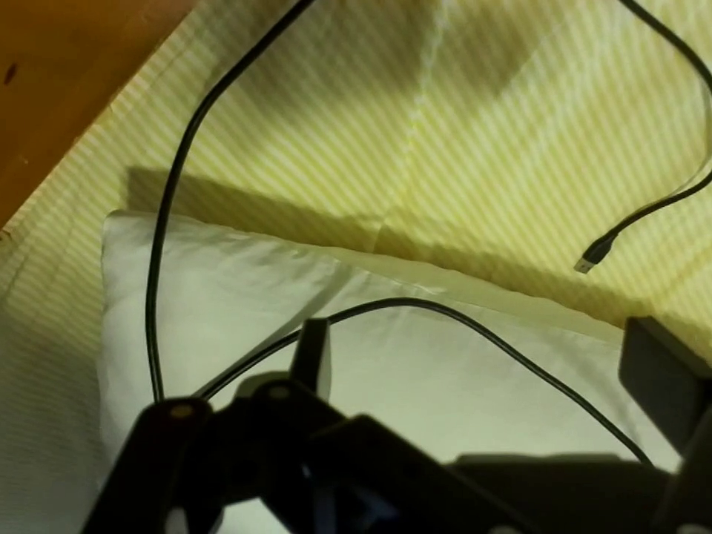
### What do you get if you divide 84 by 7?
It's twelve

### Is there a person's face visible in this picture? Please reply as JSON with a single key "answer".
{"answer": "no"}

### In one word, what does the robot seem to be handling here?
Cable

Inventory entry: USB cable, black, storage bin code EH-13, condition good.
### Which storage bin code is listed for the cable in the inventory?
The storage bin code listed is EH-13.

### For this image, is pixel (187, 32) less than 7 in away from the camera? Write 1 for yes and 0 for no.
0

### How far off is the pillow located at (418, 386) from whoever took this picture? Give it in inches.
12.5

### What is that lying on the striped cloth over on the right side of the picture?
It is the end of a black cable with a USB plug.

